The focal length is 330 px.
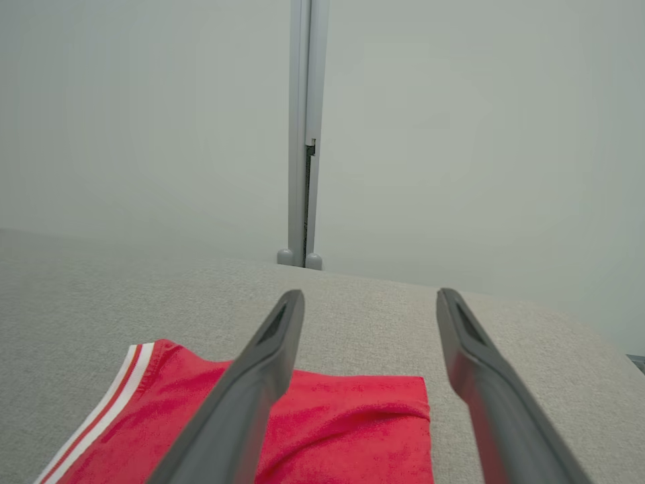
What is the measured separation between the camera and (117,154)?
2.618 feet

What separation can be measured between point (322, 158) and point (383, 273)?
30.3 centimetres

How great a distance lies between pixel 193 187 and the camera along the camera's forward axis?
792mm

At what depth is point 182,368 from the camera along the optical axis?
249mm

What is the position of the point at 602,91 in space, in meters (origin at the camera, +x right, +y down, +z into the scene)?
(0.514, -0.280, 0.547)

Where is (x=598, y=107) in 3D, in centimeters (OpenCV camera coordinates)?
(51.6, -25.4, 55.8)

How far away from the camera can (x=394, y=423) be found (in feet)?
0.667

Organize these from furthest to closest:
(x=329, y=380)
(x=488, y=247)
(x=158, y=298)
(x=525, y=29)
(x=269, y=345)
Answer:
(x=488, y=247)
(x=525, y=29)
(x=158, y=298)
(x=329, y=380)
(x=269, y=345)

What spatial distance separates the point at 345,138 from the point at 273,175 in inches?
7.06

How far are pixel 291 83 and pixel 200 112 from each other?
0.675ft

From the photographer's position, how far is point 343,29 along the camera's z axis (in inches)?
23.71

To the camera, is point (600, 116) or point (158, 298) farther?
point (600, 116)

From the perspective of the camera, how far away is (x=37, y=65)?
0.748 meters

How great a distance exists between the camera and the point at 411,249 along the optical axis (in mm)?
748

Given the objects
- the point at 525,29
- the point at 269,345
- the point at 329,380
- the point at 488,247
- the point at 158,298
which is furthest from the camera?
the point at 488,247

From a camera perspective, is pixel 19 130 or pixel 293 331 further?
pixel 19 130

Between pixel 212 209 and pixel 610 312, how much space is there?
3.208 feet

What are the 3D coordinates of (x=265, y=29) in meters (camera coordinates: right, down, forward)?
(-0.107, -0.396, 0.634)

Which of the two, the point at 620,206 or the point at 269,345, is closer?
the point at 269,345

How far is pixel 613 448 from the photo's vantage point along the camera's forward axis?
22.9cm

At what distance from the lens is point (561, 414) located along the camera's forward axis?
25.7 cm

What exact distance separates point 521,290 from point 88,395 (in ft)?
2.615

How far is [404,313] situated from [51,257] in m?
0.444
